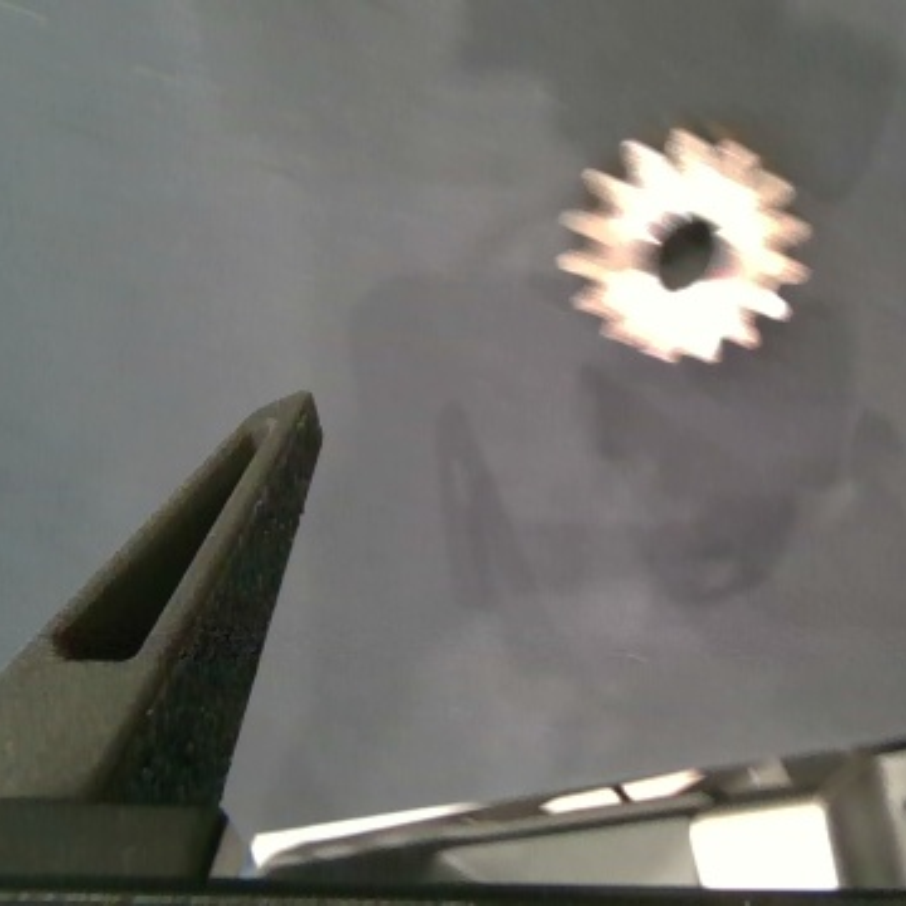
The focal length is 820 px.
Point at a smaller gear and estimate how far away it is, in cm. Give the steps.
Location: (690, 227)
Endpoints: (637, 348), (733, 143)
Size in pixels = √((733 − 637)² + (348 − 143)²) = 226 px
Actual size ≈ 4.1 cm
Depth = focal length × actual size / size in pixels = 820 × 4.1 / 226 = 14.9 cm
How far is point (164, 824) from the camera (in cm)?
6.2
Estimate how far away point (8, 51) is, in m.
0.157
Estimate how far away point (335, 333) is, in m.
0.187
